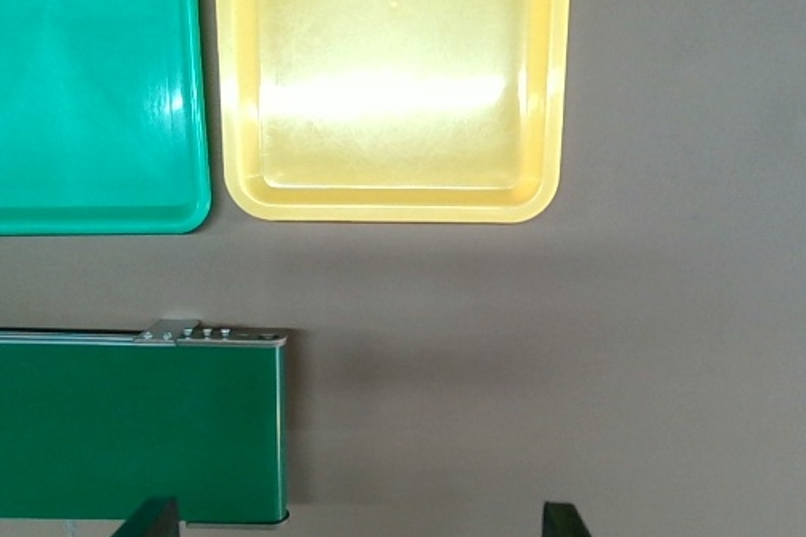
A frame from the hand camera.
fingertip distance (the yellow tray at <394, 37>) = 421 millimeters
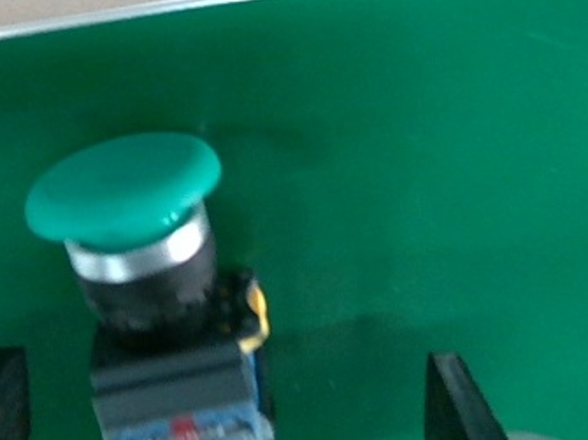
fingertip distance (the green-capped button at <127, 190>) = 55 millimeters
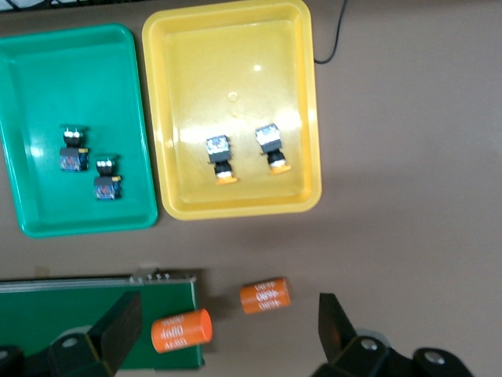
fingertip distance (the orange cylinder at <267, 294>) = 376 millimeters
